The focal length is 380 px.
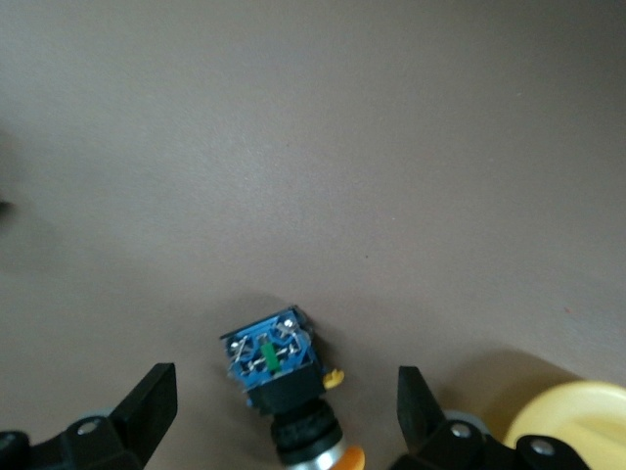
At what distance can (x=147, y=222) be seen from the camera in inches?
7.56

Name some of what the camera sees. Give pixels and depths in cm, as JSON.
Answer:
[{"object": "yellow button", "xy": [279, 376], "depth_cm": 15.2}]

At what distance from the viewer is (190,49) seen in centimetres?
20.0

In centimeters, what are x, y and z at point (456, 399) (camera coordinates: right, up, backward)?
(6.7, -7.7, -17.9)

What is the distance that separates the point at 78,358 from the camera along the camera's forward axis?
188 millimetres

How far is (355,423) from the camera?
0.181 meters

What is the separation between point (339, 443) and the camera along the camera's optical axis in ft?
0.510

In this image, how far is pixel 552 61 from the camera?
0.634 ft

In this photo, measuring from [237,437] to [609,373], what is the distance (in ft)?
0.592

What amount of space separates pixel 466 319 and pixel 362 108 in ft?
0.385

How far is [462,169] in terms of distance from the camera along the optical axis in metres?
0.190

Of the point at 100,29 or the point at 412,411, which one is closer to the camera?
the point at 412,411

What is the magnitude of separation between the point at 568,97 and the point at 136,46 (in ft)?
0.746

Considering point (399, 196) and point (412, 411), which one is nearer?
point (412, 411)

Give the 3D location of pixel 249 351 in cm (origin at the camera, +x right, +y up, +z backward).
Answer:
(-2.7, -4.8, -15.7)

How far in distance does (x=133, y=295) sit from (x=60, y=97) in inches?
4.43

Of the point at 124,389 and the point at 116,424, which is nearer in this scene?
the point at 116,424

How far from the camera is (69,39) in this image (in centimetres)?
20.1
